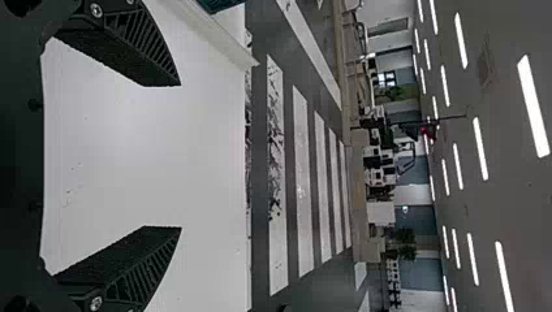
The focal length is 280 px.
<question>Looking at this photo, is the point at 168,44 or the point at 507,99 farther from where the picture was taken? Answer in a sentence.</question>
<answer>Of the point at 168,44 and the point at 507,99, the one farther from the camera is the point at 507,99.</answer>
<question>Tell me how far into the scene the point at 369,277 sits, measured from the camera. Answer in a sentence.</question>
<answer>The estimated depth of the point at 369,277 from the camera is 8.46 m.</answer>
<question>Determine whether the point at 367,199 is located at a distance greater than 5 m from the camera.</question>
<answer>Yes</answer>
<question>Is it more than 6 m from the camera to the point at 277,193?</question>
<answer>No</answer>
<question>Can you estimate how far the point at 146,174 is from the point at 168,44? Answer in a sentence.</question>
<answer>The point at 168,44 and the point at 146,174 are 0.22 m apart.</answer>
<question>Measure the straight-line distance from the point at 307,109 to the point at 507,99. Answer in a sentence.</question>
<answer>Going straight from the point at 307,109 to the point at 507,99 covers 2.98 m.</answer>
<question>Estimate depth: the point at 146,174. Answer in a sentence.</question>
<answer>The range from the camera to the point at 146,174 is 0.41 m.</answer>
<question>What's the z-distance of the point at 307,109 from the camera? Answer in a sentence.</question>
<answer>In camera coordinates, the point at 307,109 has a depth of 4.02 m.</answer>
